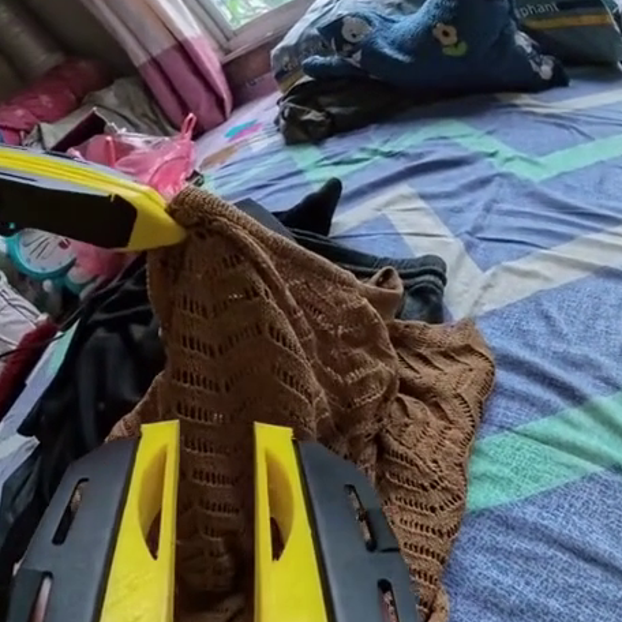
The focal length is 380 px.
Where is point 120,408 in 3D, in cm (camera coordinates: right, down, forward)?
(-16.1, 7.8, 28.9)

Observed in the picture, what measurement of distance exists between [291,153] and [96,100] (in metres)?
1.437

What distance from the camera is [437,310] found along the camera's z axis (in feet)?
1.116

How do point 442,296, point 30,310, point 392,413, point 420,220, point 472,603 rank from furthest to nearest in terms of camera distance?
point 30,310 → point 420,220 → point 442,296 → point 392,413 → point 472,603

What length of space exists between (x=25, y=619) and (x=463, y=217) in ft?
1.645

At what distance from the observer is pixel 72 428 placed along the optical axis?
0.317 metres

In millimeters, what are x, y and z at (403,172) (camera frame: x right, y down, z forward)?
(141, -207, 573)

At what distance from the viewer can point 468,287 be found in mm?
372

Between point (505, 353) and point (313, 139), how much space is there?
2.174ft

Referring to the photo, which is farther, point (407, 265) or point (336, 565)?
point (407, 265)

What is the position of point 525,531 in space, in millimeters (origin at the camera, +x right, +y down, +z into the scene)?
(146, 122, 201)

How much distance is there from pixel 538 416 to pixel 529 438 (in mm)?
19

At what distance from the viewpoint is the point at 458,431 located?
24.6 cm

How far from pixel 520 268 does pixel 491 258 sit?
3.2 cm

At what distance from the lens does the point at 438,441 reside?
24.2cm

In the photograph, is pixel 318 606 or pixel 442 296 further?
pixel 442 296

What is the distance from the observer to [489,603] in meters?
0.175

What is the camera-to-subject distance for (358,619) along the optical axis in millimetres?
55

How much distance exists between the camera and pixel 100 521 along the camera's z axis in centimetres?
6.3

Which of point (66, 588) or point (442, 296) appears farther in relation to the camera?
point (442, 296)

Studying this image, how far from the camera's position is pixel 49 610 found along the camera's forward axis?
41 millimetres

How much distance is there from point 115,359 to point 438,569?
13.06 inches

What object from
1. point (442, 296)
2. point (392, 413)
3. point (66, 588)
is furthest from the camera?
point (442, 296)
